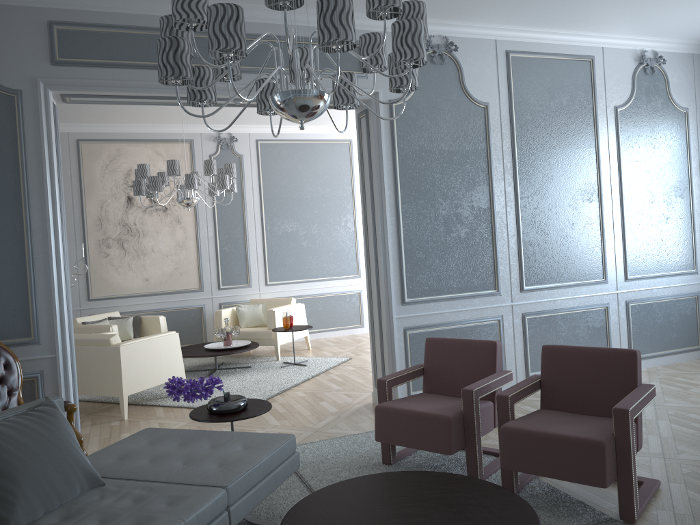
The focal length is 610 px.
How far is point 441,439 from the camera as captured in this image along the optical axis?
2.84 metres

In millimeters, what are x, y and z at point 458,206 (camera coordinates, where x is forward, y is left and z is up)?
(4433, -792, 335)

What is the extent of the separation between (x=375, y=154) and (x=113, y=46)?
70.2 inches

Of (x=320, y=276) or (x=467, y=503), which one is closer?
(x=467, y=503)

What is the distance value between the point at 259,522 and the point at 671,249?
422cm

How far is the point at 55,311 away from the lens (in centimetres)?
347

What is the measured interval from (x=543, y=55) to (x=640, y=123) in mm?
1099

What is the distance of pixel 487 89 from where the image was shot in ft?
14.9

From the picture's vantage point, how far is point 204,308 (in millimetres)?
7337

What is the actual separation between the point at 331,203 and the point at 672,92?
4.13 metres

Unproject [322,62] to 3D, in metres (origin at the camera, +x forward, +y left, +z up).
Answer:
(4.07, 0.19, 1.27)

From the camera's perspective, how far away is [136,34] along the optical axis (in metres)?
3.65

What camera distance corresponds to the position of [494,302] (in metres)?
4.53

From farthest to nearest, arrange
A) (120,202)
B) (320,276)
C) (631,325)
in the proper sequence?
(320,276)
(120,202)
(631,325)

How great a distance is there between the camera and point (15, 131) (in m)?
3.42

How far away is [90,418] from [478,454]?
3.11 meters

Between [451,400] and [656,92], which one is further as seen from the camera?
[656,92]

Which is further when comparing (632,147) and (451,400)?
(632,147)

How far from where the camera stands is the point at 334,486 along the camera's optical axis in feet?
7.86

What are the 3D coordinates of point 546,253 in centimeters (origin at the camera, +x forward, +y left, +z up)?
(471, -153, -2)

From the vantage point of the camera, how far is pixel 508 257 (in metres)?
4.59

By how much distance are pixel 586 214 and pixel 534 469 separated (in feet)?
9.34

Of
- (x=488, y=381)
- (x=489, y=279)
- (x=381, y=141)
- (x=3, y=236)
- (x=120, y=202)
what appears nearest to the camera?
(x=488, y=381)
